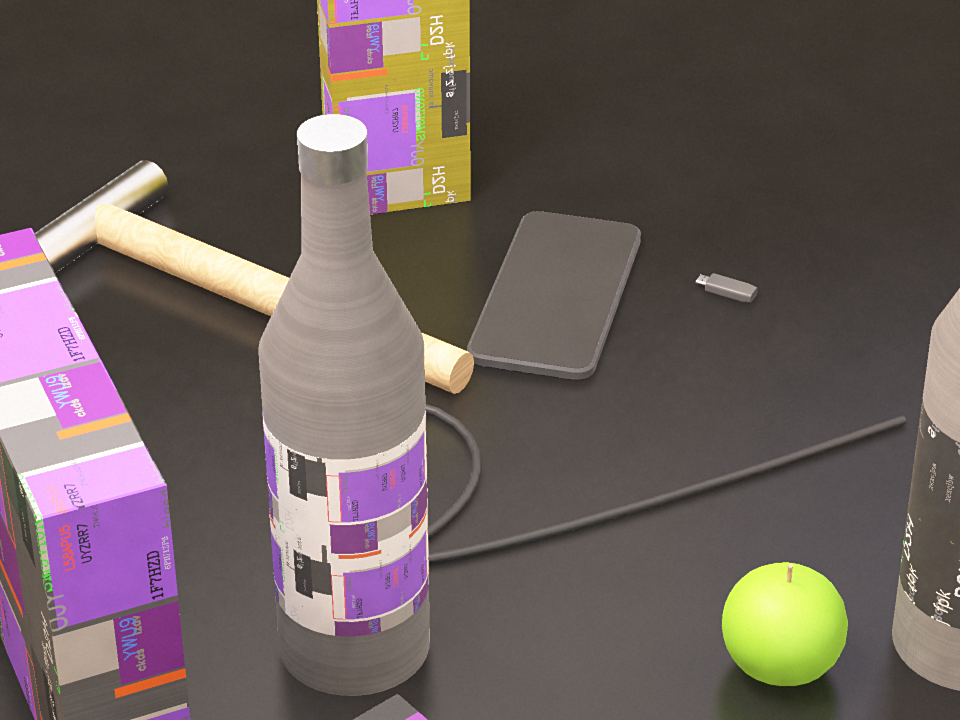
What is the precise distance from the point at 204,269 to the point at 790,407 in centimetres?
35.5

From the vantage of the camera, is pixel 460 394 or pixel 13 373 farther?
pixel 460 394

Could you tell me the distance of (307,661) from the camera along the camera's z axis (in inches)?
48.53

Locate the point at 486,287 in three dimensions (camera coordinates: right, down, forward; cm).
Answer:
(0.4, -4.4, 151.3)

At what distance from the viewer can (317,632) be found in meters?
1.22

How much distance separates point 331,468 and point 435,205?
1.503 feet

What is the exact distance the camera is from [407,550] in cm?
119.8

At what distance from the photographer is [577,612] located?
1.28 m

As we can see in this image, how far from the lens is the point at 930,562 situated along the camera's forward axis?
3.958 ft

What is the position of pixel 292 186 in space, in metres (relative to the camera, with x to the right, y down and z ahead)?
(-0.119, -0.110, 1.601)

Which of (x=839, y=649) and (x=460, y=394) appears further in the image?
(x=460, y=394)

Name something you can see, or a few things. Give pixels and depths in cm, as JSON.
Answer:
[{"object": "bottle", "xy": [345, 439], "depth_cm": 114.0}]

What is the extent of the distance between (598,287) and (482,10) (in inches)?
14.01

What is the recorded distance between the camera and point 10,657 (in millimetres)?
1253

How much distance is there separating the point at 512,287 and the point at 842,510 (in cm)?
26.1

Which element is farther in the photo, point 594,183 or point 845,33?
point 845,33

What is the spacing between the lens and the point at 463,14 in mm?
1505

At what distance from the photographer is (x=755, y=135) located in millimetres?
1649
